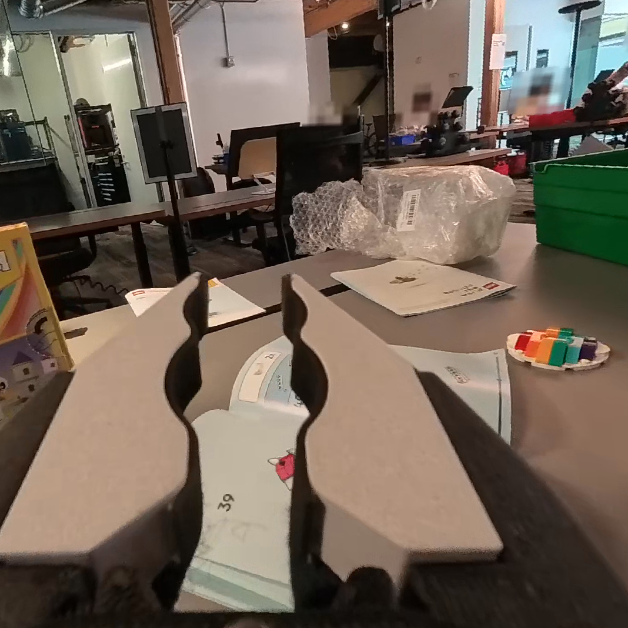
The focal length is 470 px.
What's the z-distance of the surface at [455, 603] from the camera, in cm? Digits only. 6.0
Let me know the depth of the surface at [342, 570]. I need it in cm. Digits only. 7.5
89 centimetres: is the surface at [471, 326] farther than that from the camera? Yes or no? No
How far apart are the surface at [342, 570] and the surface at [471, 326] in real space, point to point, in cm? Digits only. 38.7
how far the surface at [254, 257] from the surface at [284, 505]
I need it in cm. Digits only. 387.0
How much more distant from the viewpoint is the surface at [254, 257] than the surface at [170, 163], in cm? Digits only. 196.7
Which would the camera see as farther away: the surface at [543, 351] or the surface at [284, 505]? surface at [543, 351]
